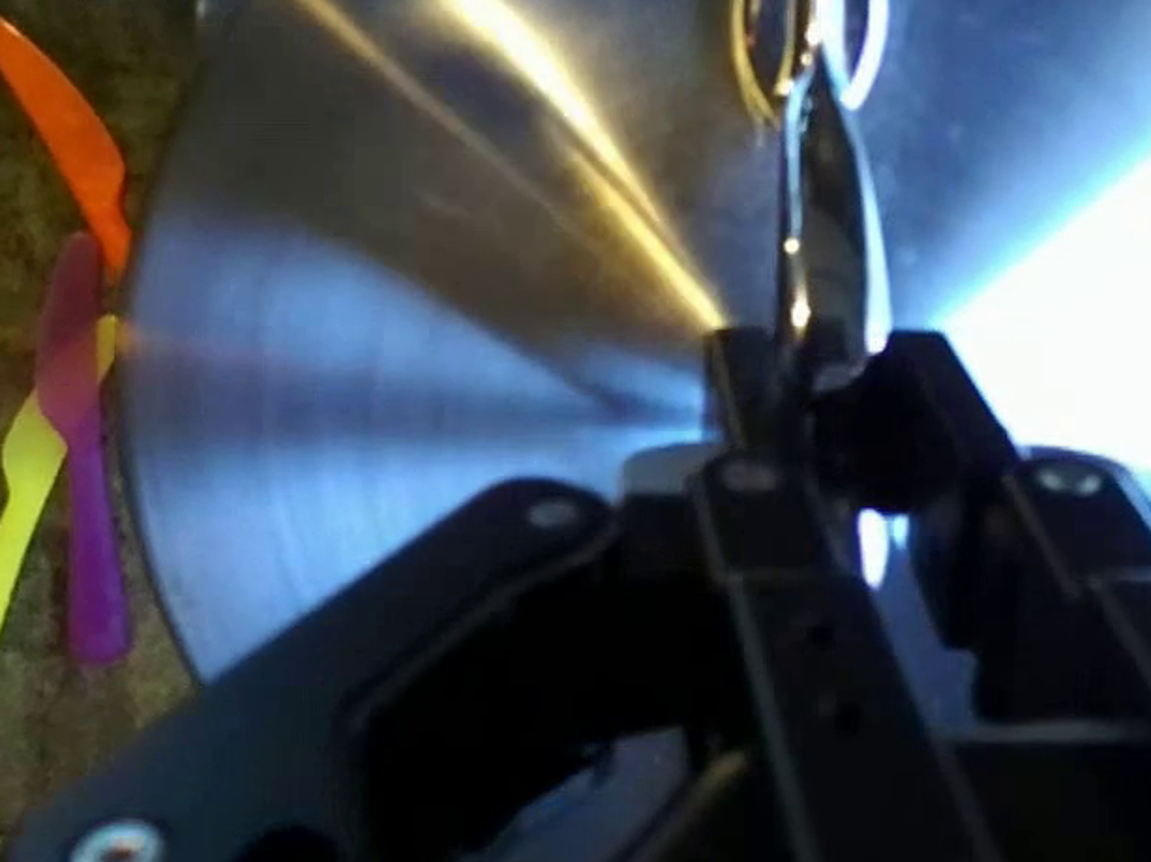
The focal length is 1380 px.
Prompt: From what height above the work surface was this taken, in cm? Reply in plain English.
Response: It's 52.0cm up.

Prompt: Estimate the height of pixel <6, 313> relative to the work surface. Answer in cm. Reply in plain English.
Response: It's 0.0cm up.

